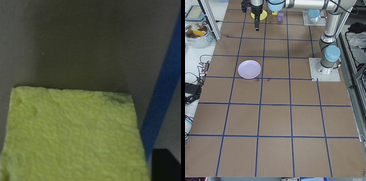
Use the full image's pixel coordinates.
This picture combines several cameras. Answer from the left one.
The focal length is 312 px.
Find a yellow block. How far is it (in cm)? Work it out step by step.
Position in the image: (72, 148)
Edge pixels: (3, 146), (142, 146)
Apparent size = 142 - 3 = 139 px
Actual size ≈ 5.7 cm
Depth = focal length · actual size / apparent size = 312 · 5.7 / 139 = 12.8 cm
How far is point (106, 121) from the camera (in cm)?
13.9
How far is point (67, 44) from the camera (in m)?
0.142
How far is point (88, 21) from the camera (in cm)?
13.5
